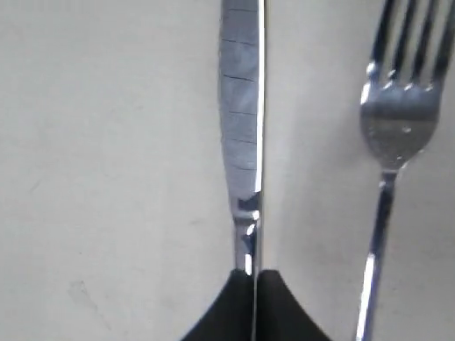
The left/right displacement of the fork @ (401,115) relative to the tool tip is 2.1 in right.
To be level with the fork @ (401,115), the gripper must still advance 1.9 in.
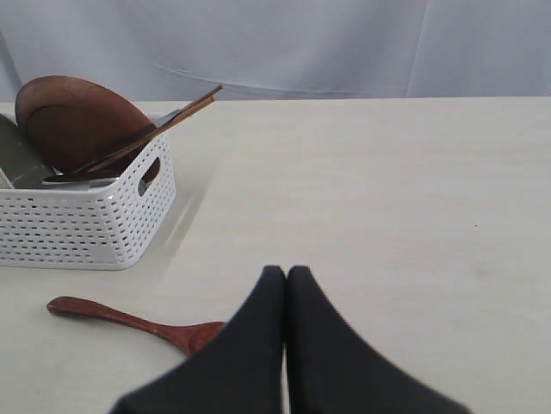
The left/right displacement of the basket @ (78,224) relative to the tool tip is 6.4 in left.
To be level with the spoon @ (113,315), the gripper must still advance 7.2 in.
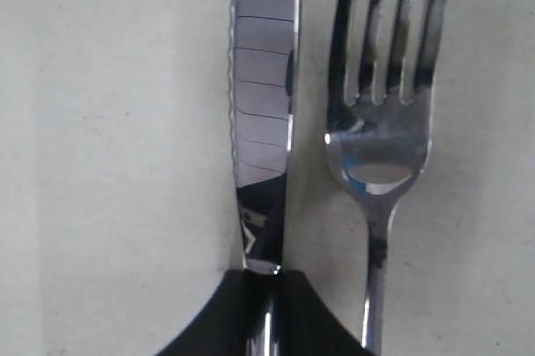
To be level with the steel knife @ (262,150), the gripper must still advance 0.3 in.
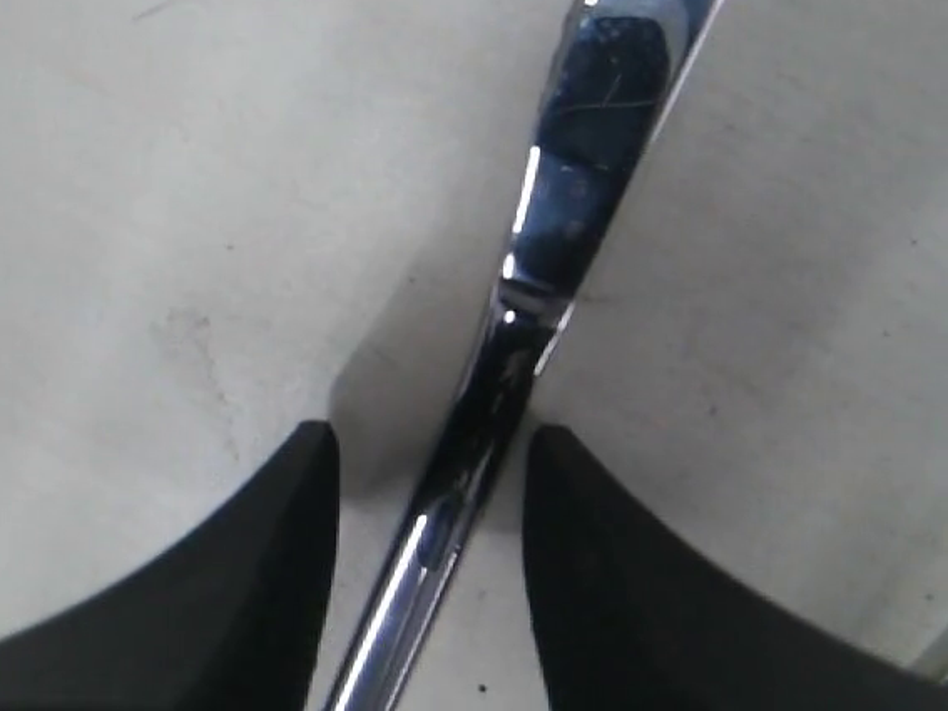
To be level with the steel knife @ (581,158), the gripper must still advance 0.3 in.
